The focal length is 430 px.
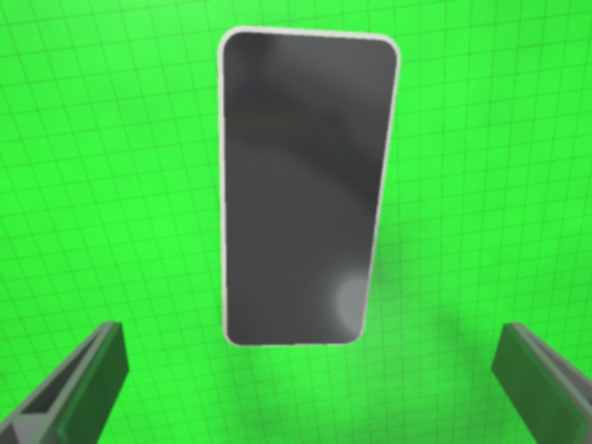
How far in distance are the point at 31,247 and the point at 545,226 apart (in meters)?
0.253

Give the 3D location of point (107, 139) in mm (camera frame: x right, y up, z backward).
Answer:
(-81, 35, -184)

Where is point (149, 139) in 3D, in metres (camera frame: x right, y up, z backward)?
(-0.063, 0.035, -0.186)

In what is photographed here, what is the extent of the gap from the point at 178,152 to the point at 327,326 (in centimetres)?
11.4

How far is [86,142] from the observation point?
184 millimetres

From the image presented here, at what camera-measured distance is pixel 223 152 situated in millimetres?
182

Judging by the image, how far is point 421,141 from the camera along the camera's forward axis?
19.7 cm

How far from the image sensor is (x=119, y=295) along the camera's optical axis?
0.702 ft

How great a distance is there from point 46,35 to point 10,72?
2.1cm

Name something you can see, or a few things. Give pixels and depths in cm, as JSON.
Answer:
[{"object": "phone", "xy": [301, 180], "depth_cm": 19.0}]

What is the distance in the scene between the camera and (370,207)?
198 millimetres

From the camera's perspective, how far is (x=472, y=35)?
0.592 feet

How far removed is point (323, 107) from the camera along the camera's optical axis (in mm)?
179

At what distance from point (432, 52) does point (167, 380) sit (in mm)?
213

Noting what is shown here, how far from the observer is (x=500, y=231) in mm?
219
